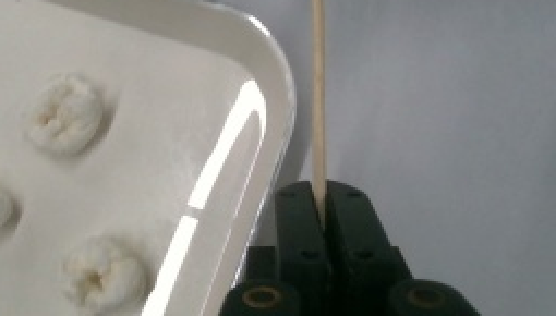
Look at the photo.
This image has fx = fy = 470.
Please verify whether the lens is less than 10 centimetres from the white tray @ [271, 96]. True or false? false
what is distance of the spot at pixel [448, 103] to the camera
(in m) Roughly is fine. It's about 0.14 metres away.
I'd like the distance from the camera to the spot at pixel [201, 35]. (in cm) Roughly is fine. Around 15 centimetres.
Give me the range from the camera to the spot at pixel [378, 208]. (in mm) Around 140 millimetres.
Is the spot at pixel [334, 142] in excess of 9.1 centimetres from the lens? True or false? true
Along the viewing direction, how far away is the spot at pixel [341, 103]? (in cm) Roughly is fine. Maybe 15 centimetres.
